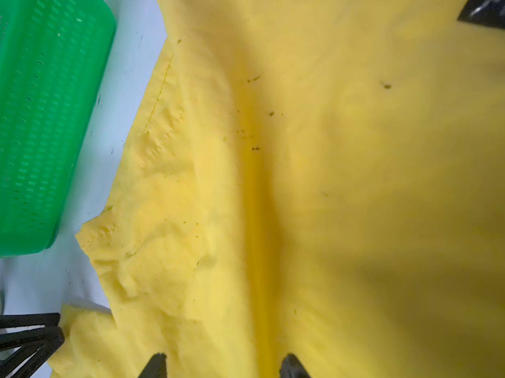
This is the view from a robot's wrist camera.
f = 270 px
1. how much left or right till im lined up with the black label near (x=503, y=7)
10.9 centimeters to the right or so.
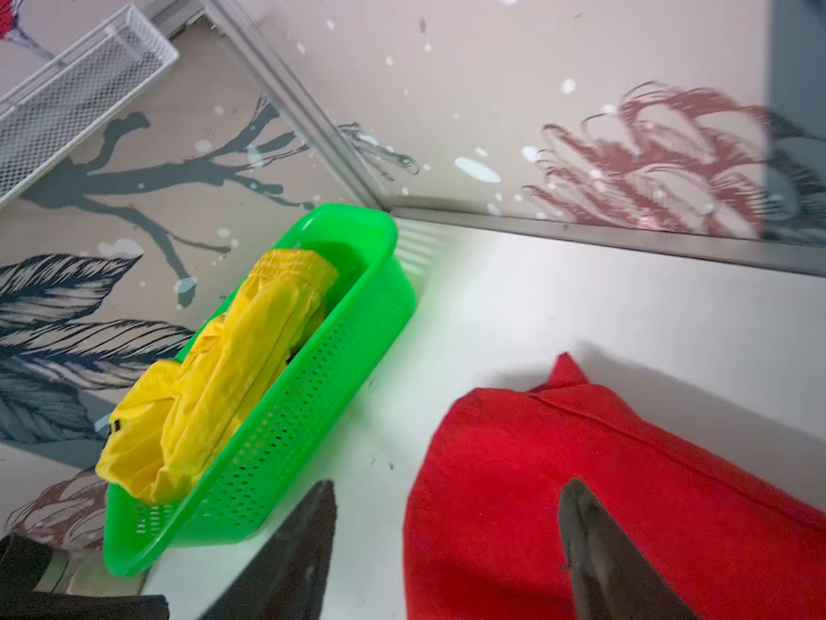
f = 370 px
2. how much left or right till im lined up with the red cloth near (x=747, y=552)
13.2 centimeters to the right or so.
